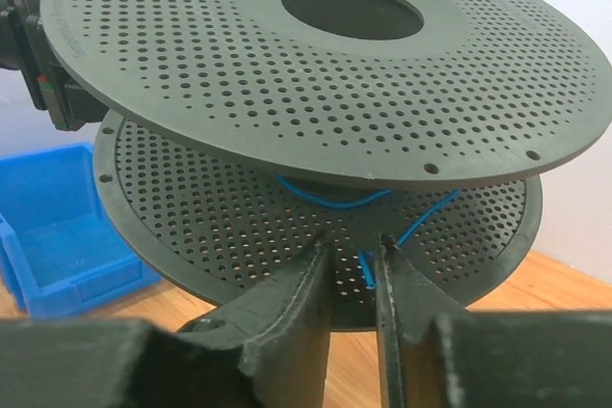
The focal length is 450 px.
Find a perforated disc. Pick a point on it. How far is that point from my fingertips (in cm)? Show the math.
Where the fingertips would meet: at (354, 241), depth ≈ 14.9 cm
Perforated disc: at (344, 62), depth ≈ 13.0 cm
Ahead = object depth - fingertip depth = 13.0 - 14.9 = -1.9 cm
Right of the fingertips ≈ -0.2 cm
Down from the fingertips ≈ -5.4 cm
Straight-line distance = sqrt(ahead^2 + right^2 + down^2) = sqrt((-1.9)^2 + (-0.2)^2 + (-5.4)^2) = 5.7 cm
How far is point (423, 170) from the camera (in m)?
0.102
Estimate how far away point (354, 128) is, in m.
0.110
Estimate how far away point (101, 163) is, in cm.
16.8
